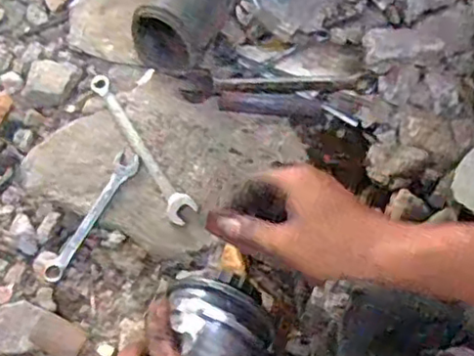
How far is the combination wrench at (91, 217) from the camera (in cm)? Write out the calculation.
Opposite edges: (133, 154), (50, 282)
Physical size across the view ≈ 15.2 cm
Size in the image = √((133 - 50)² + (282 - 154)²) = 153 px
Focal length ≈ 640 px
Distance from the camera = focal length × physical size / size in the image = 640 × 15.2 / 153 = 63.6 cm
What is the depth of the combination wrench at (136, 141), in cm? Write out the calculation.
Opposite edges: (90, 88), (184, 222)
Physical size across the view ≈ 16.9 cm
Size in the image = √((184 - 90)² + (222 - 88)²) = 164 px
Distance from the camera = focal length × physical size / size in the image = 640 × 16.9 / 164 = 66.0 cm
